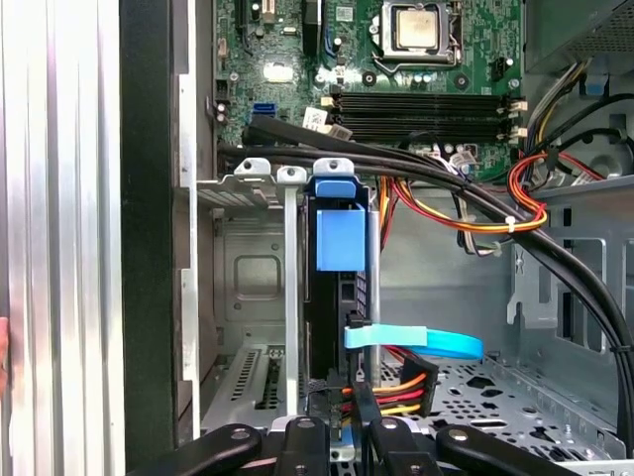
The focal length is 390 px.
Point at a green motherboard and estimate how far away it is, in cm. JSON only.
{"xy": [263, 63], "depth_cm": 30.4}
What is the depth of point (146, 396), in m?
0.15
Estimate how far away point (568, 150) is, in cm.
32.9
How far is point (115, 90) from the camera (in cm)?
31.3
